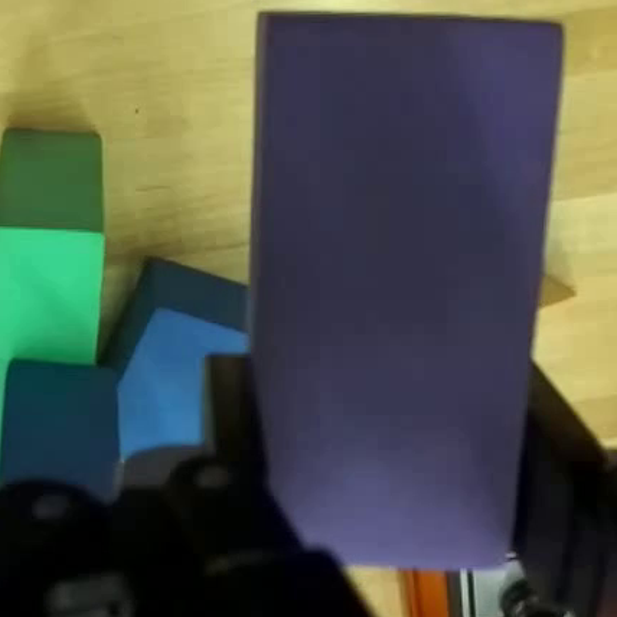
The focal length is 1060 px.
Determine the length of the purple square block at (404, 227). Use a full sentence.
Along its longest axis, the purple square block at (404, 227) measures 74 millimeters.
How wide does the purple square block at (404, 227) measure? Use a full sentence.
Width-wise, the purple square block at (404, 227) comes in at 37 millimeters.
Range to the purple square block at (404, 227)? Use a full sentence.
From the look of it, the purple square block at (404, 227) is 136 millimeters from the camera.
